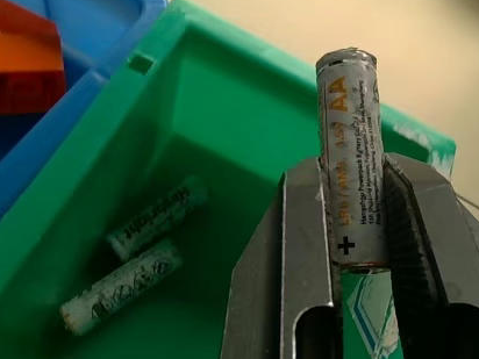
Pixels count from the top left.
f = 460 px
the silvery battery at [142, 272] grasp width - 1.3cm
